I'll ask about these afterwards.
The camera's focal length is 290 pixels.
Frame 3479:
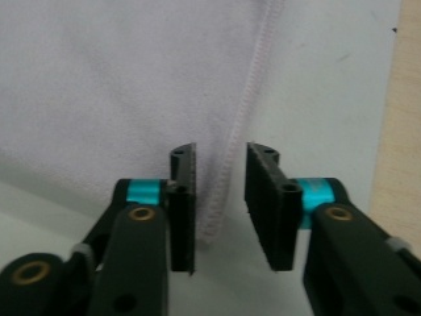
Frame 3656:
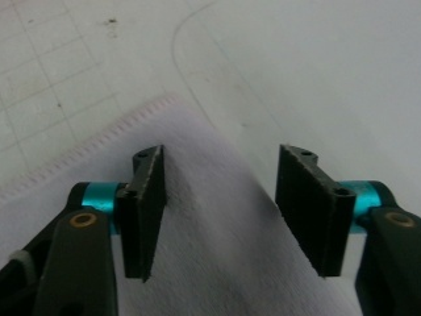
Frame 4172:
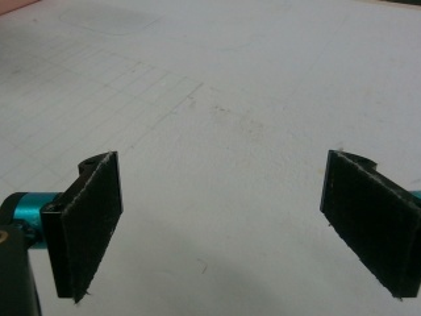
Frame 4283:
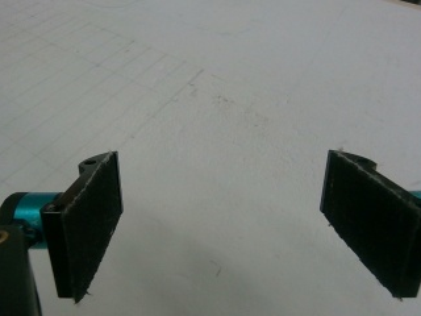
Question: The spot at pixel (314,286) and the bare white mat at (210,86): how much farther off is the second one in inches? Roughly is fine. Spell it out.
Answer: four inches

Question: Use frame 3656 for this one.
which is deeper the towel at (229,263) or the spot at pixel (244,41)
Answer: the spot at pixel (244,41)

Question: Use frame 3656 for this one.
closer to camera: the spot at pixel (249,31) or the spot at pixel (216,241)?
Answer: the spot at pixel (216,241)

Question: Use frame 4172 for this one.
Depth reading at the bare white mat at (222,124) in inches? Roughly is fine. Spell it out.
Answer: nine inches

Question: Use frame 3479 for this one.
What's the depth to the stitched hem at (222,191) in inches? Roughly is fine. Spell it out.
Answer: four inches

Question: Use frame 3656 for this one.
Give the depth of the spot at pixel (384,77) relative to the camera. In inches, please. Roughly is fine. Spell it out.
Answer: five inches

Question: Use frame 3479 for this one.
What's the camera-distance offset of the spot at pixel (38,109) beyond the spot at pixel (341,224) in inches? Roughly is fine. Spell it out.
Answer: three inches

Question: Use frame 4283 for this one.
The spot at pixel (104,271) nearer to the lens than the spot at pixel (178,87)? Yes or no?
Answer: yes

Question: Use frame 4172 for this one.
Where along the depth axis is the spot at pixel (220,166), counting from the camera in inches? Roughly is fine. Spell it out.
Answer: eight inches

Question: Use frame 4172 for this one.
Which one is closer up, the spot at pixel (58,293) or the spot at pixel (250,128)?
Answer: the spot at pixel (58,293)

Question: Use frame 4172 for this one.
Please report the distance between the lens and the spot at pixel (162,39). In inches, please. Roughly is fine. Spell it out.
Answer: thirteen inches

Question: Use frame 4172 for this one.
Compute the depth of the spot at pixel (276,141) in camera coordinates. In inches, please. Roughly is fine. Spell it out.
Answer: eight inches

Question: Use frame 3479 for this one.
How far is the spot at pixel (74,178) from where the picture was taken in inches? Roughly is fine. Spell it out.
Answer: four inches

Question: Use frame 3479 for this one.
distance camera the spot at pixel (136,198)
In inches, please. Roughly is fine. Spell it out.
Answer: three inches

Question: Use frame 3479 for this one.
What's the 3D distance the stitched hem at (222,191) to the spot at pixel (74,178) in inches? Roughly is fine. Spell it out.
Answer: two inches

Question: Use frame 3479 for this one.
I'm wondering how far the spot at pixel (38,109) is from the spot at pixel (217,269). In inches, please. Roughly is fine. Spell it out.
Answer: five inches

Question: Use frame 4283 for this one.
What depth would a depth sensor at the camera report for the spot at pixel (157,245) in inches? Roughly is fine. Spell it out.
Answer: six inches

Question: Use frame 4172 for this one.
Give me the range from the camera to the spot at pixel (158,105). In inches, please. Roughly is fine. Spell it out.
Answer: nine inches

